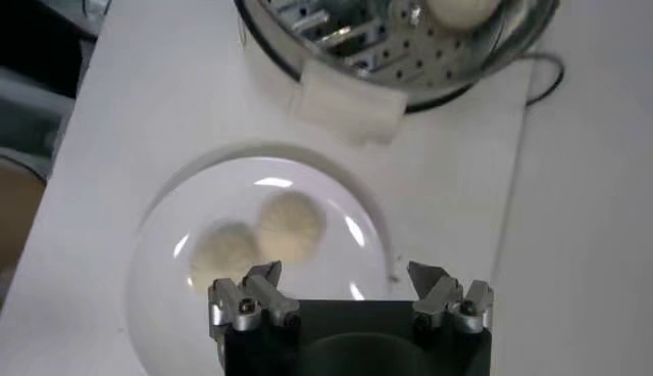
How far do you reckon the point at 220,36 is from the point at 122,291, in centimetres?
About 32.9cm, straight-line.

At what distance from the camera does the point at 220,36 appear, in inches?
Its depth is about 17.1in.

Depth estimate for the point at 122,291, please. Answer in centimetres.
The camera is 37.2cm from the point at 122,291.

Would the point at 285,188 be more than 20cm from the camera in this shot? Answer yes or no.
Yes.

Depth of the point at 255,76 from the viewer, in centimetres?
That's 43.8cm.

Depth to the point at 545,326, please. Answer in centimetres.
42.6cm, roughly.

